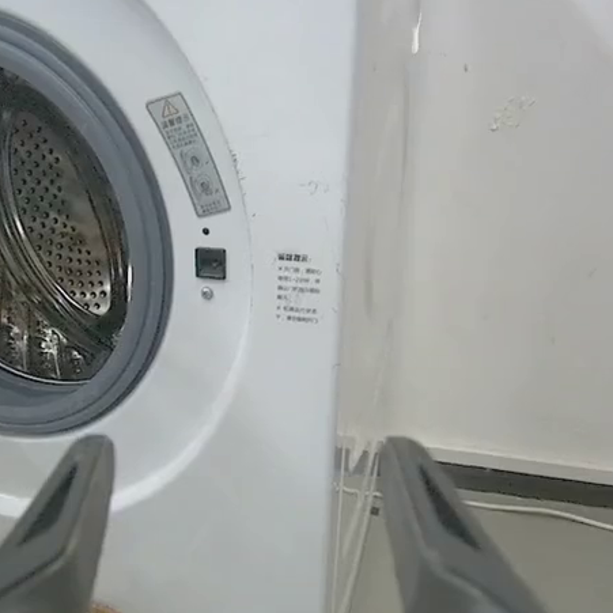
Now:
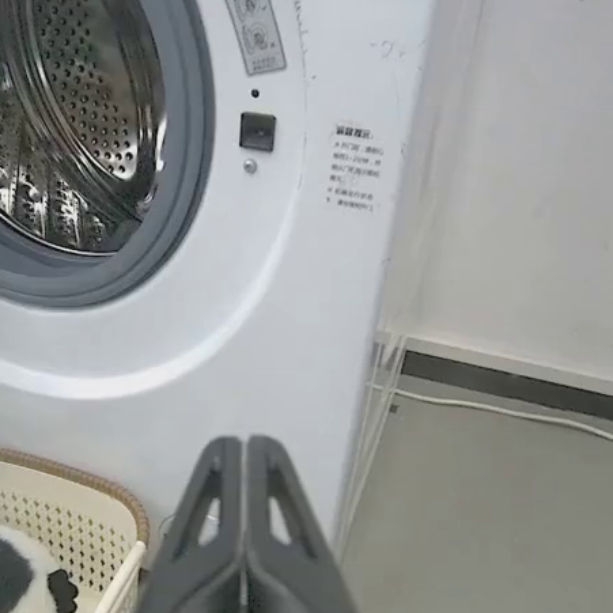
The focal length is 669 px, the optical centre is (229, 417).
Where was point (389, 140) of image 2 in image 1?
[325, 262]
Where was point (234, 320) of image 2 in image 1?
[205, 432]
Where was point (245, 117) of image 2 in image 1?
[199, 252]
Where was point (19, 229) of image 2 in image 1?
[2, 365]
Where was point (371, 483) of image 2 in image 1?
[360, 586]
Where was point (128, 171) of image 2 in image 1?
[103, 307]
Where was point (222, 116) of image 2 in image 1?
[178, 252]
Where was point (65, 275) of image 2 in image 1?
[46, 403]
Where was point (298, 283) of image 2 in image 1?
[260, 393]
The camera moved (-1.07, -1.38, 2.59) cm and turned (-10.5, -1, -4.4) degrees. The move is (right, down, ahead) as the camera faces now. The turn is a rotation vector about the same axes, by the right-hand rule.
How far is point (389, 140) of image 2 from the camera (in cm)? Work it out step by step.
Match in image 1: (325, 262)
Lens distortion: small
With the camera's turn undone = (325, 262) rotated by (10.5, 1, 4.4) degrees = (361, 134)
Shift in x = 361 - 389 = -28 px
Pixels from centre = 361 - 229 = 132 px
Depth = (focal length × move right - pixels from centre × move ahead) / shift = (669 × (-1.07) - 132 × 2.59) / (-28) = (-715.83 - 341.88) / (-28) = -1057.71 / (-28) = 37.8 cm
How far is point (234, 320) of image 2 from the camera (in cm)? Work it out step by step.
Match in image 1: (205, 432)
Lens distortion: small
With the camera's turn undone = (205, 432) rotated by (10.5, 1, 4.4) degrees = (220, 307)
Shift in x = 220 - 234 = -14 px
Pixels from centre = 220 - 229 = -9 px
Depth = (focal length × move right - pixels from centre × move ahead) / shift = (669 × (-1.07) - (-9) × 2.59) / (-14) = (-715.83 - (-23.31)) / (-14) = -692.52 / (-14) = 49.5 cm
